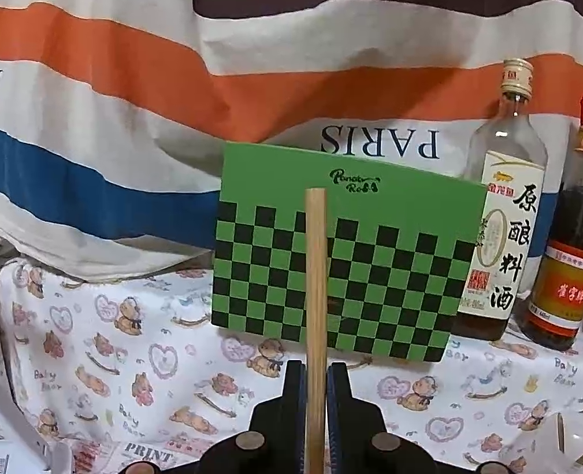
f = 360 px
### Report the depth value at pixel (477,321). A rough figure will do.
27 centimeters

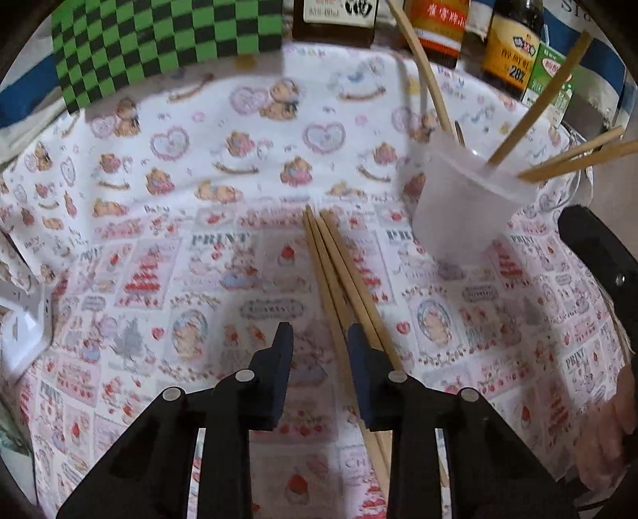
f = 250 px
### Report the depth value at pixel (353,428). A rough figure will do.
12 centimeters

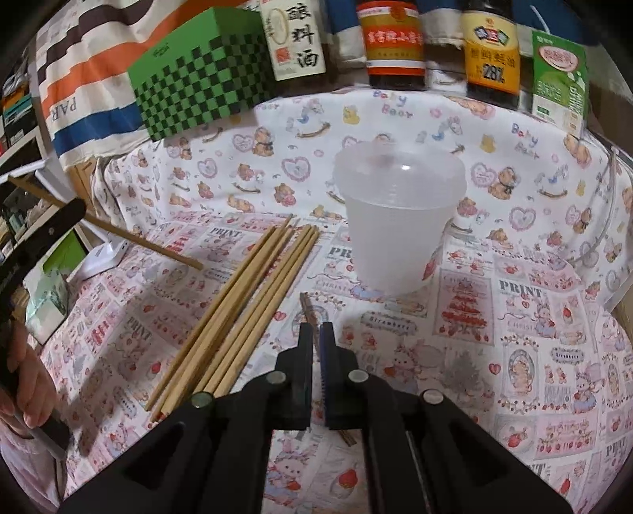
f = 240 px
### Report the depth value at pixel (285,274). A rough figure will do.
22 centimeters

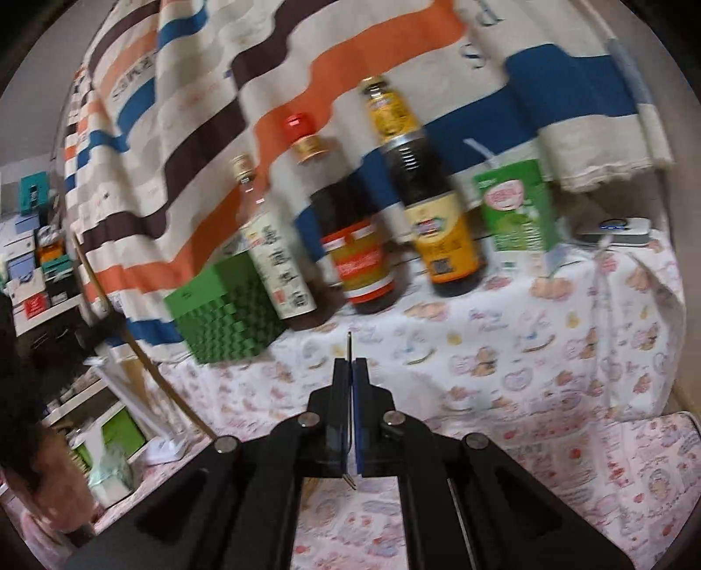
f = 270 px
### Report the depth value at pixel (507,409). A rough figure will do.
25 centimeters

